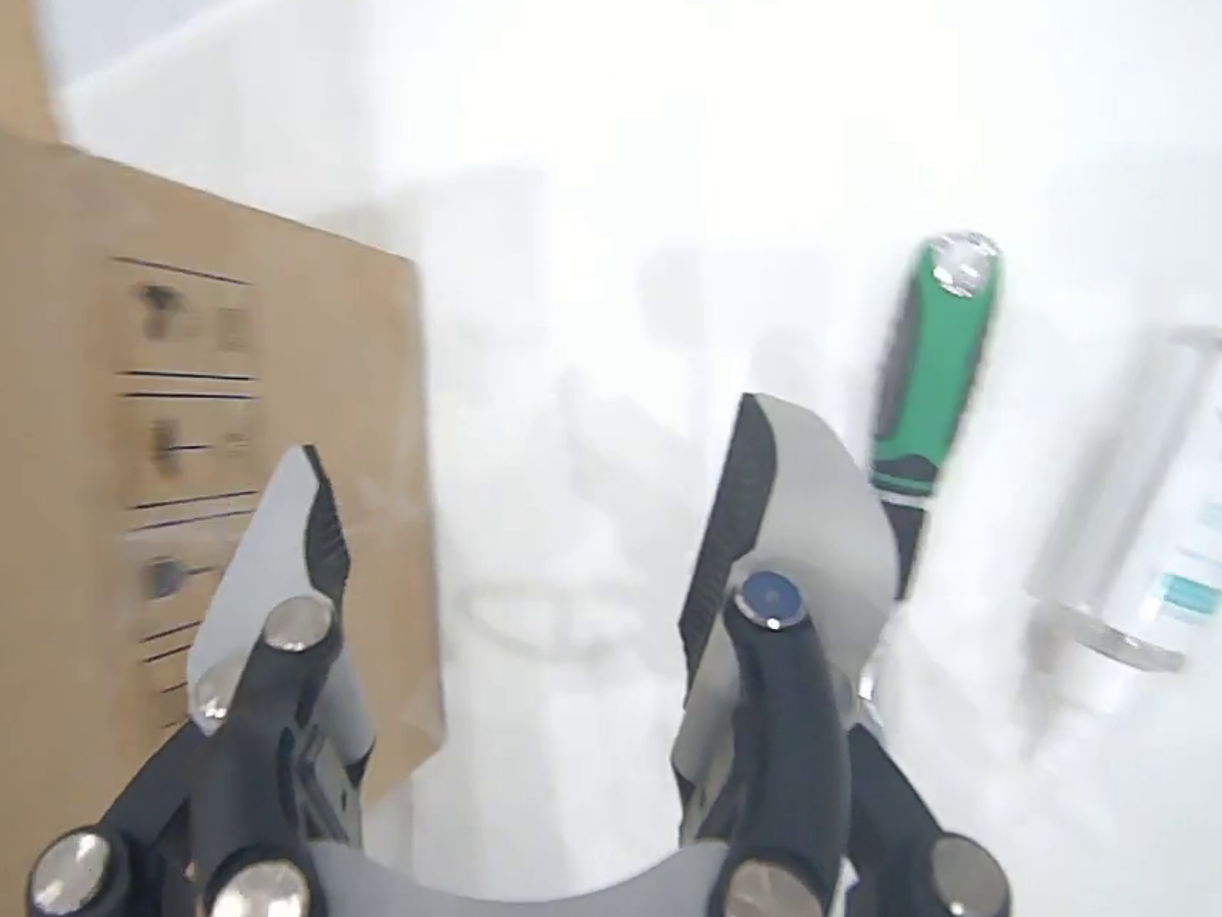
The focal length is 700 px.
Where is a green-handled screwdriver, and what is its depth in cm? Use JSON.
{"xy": [941, 328], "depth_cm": 20.7}
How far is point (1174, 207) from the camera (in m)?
0.202
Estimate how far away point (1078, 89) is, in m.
0.210
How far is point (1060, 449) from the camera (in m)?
0.222
